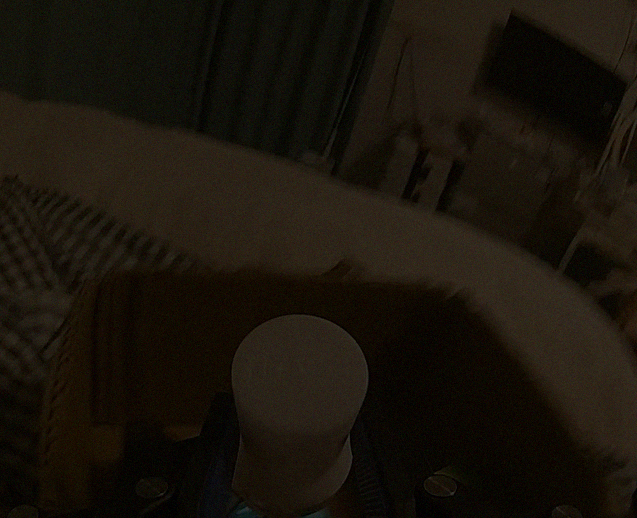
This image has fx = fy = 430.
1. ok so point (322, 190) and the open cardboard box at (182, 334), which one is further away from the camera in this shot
point (322, 190)
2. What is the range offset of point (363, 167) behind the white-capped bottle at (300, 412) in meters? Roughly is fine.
2.36
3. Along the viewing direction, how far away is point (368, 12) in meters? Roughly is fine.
2.12
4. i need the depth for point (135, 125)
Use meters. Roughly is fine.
0.74
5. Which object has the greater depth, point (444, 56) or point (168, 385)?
point (444, 56)
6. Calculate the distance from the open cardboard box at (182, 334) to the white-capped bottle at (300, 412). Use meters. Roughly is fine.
0.21
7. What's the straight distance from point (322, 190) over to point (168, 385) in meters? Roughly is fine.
0.44
